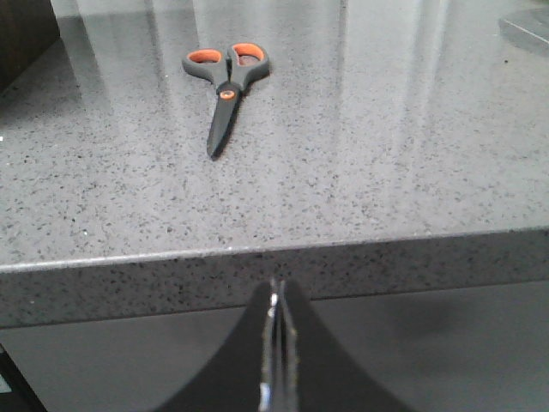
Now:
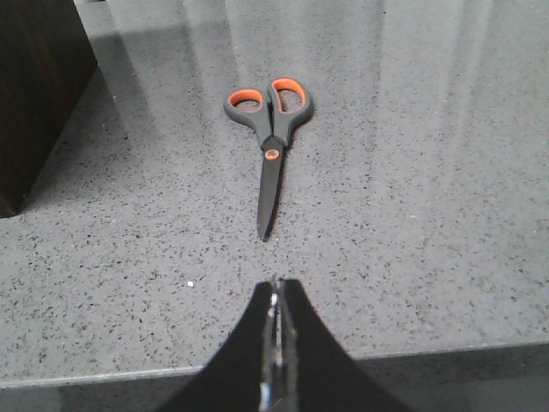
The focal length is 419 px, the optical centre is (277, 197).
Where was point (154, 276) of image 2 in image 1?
[93, 186]
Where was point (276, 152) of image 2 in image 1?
[231, 92]
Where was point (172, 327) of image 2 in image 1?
[108, 224]
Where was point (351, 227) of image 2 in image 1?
[302, 150]
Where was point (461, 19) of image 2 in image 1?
[414, 13]
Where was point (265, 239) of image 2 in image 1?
[214, 159]
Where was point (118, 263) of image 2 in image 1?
[56, 176]
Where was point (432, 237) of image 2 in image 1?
[381, 157]
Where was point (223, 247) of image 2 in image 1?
[170, 165]
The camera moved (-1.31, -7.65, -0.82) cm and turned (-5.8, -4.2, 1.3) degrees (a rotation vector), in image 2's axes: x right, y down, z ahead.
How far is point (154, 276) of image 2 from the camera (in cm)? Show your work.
In image 1: (93, 186)
Lens distortion: small
With the camera's turn undone = (93, 186) rotated by (5.8, 4.2, -1.3) degrees = (127, 148)
Shift in y = 148 − 276 = -128 px
Pixels from centre = 148 − 197 = -49 px
Depth = (focal length × move down − pixels from centre × move ahead) ÷ shift = (419 × (-7.65) − (-49) × (-0.82)) ÷ (-128) = (-3205.35 − 40.18) ÷ (-128) = -3245.53 ÷ (-128) = 25.4 cm
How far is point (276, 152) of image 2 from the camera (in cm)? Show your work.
In image 1: (231, 92)
Lens distortion: small
With the camera's turn undone = (231, 92) rotated by (5.8, 4.2, -1.3) degrees = (258, 47)
Shift in y = 47 − 152 = -105 px
Pixels from centre = 47 − 197 = -150 px
Depth = (focal length × move down − pixels from centre × move ahead) ÷ shift = (419 × (-7.65) − (-150) × (-0.82)) ÷ (-105) = (-3205.35 − 123) ÷ (-105) = -3328.35 ÷ (-105) = 31.7 cm
